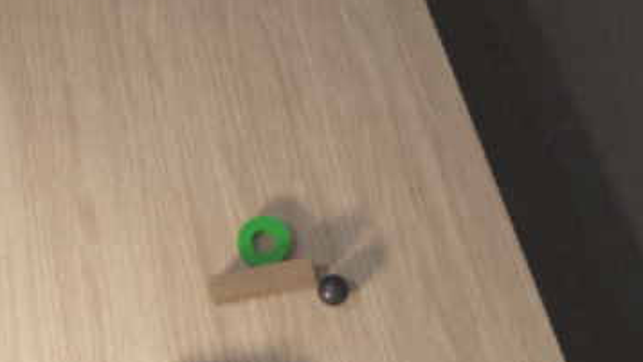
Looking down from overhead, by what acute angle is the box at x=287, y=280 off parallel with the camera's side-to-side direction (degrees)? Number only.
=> 12
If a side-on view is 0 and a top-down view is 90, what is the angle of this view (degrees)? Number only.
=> 68
